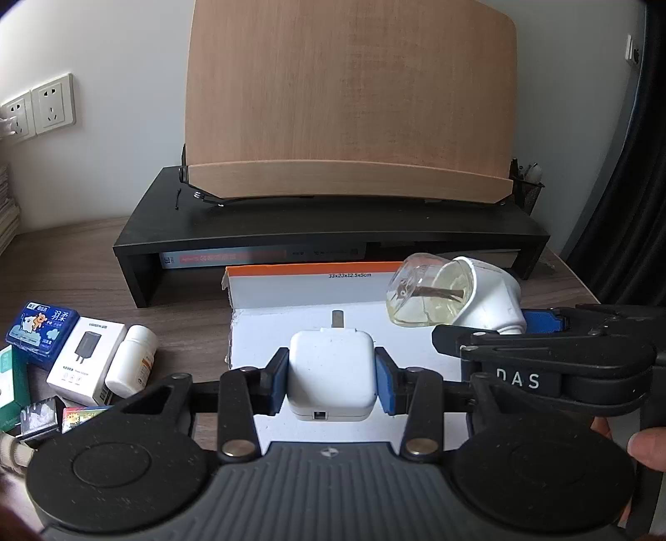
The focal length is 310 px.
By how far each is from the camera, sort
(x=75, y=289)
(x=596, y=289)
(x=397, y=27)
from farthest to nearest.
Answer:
1. (x=596, y=289)
2. (x=75, y=289)
3. (x=397, y=27)

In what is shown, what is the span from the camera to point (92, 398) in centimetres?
16.8

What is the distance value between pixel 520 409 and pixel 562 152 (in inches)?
27.21

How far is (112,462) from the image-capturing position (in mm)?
45

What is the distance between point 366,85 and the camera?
0.872 feet

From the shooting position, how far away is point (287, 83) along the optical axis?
0.821ft

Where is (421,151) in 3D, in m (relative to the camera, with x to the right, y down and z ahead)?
(0.099, -0.145, 0.309)

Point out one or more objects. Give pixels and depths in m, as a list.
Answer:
- open white box [291, 291]: 0.279 m
- white charger [331, 374]: 0.130 m

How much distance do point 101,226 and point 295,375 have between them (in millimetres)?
434

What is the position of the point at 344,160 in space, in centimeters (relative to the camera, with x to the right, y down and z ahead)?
(1.4, -12.1, 28.9)

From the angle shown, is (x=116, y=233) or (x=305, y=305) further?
(x=116, y=233)

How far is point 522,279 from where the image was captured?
1.218ft

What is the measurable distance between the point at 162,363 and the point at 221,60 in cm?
28.2

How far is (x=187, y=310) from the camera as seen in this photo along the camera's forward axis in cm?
27.7

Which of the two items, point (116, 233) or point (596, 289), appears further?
point (596, 289)

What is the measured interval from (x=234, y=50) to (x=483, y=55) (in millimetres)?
283

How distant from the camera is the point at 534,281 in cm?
37.4

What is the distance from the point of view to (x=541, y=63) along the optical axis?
35.3 centimetres
